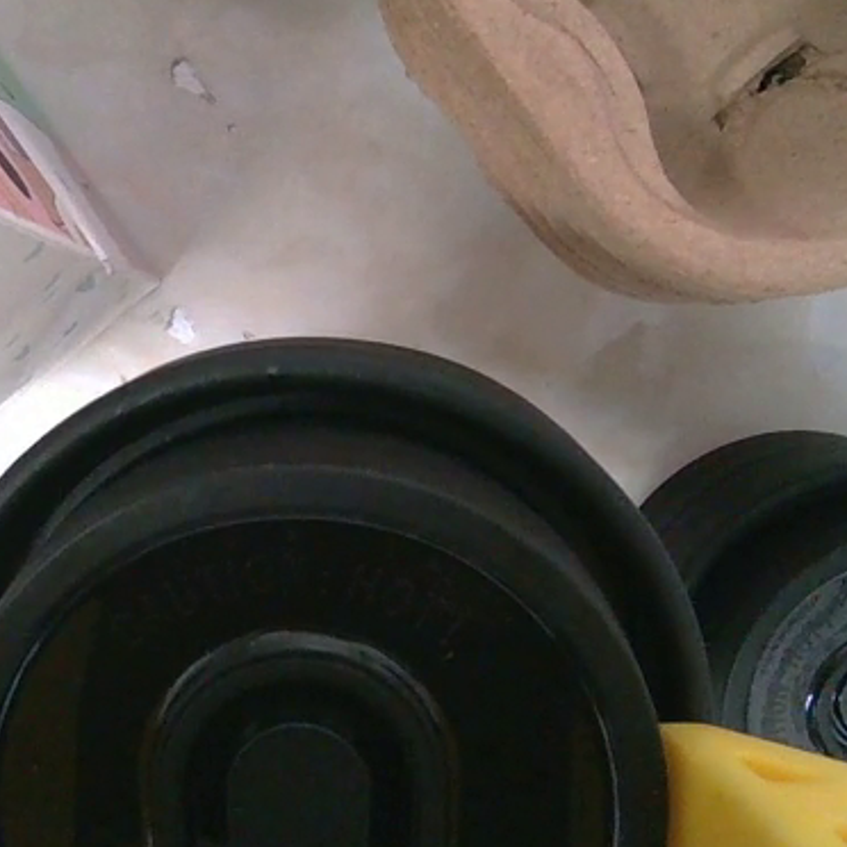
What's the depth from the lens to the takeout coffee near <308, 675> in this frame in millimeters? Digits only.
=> 80
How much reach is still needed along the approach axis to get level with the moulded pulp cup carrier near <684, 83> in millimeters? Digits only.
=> 97
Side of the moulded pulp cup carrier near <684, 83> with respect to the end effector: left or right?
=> right
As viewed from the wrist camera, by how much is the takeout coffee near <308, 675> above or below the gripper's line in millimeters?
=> 18 up
